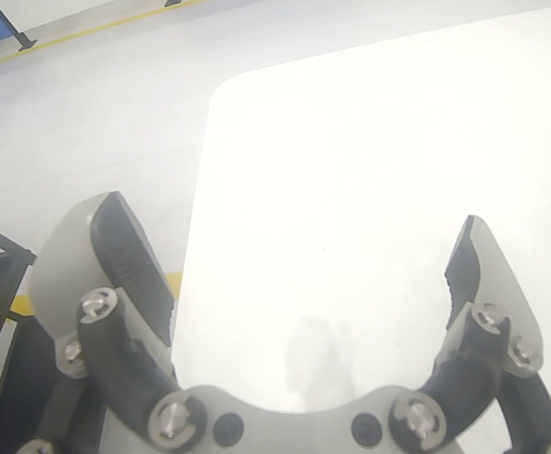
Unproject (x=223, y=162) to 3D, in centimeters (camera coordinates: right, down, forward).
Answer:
(-5.6, -7.1, 35.6)

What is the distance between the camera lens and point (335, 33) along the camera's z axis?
1.78 meters

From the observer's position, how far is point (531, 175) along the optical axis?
0.25m

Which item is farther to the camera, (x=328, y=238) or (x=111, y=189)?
(x=111, y=189)

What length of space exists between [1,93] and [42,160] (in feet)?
4.02

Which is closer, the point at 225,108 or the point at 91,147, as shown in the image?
the point at 225,108

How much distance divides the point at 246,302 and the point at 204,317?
0.04 metres

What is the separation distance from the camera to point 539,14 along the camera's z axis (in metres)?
0.36

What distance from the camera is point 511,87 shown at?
0.31 metres

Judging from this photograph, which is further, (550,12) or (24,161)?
(24,161)

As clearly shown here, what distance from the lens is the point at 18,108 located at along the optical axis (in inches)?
86.32

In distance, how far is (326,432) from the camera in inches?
2.38

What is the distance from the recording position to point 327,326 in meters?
0.24

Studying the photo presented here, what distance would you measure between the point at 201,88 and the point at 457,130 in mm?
1731

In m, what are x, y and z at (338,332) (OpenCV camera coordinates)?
(0.045, 0.075, 0.233)

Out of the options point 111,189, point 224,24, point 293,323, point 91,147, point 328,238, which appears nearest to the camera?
point 293,323

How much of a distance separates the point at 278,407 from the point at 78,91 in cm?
249.0

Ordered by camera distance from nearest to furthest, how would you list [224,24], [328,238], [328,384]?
[328,384] < [328,238] < [224,24]

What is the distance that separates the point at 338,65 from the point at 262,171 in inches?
7.40

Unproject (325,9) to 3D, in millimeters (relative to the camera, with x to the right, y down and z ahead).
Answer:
(315, -1402, 1967)

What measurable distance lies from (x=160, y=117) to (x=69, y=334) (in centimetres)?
181.3

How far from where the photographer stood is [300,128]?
0.35 m

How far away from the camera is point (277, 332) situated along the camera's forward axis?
0.24m
